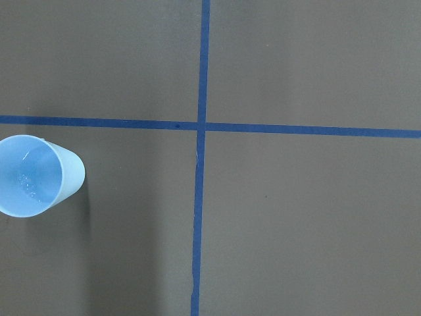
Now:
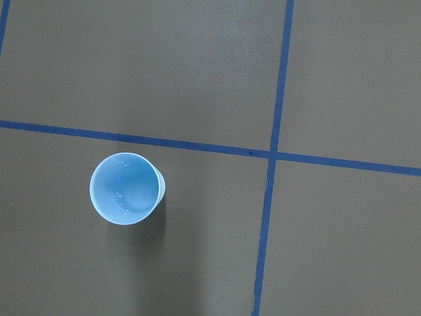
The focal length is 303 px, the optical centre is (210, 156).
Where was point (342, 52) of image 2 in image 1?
[267, 9]
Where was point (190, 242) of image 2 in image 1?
[119, 228]
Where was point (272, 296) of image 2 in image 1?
[211, 275]
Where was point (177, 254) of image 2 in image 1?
[106, 242]
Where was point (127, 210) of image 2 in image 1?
[38, 201]
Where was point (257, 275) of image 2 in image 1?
[194, 255]
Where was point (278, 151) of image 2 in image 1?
[207, 121]
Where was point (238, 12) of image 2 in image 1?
out of view
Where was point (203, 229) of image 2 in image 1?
[132, 213]
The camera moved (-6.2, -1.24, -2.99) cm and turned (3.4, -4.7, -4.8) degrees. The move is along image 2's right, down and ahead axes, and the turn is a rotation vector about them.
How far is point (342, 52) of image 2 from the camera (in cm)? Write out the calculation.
Same point in image 1: (267, 9)
Lens distortion: small
Without the rotation = (267, 9) rotated by (-3.4, 4.7, 4.8) degrees = (303, 34)
Disparity in x = 303 - 342 = -39 px
Pixels from centre = 303 - 210 = 93 px
Depth = (focal length * move right - pixels from centre * move ahead) / disparity = (303 * (-6.2) - 93 * (-2.99)) / (-39) = (-1878.6 - (-278.07)) / (-39) = -1600.53 / (-39) = 41.0 cm
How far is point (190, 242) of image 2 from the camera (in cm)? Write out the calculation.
Same point in image 1: (119, 228)
Lens distortion: small
Without the rotation = (119, 228) rotated by (-3.4, 4.7, 4.8) degrees = (138, 239)
Disparity in x = 138 - 190 = -52 px
Pixels from centre = 138 - 210 = -72 px
Depth = (focal length * move right - pixels from centre * move ahead) / disparity = (303 * (-6.2) - (-72) * (-2.99)) / (-52) = (-1878.6 - 215.28) / (-52) = -2093.88 / (-52) = 40.3 cm
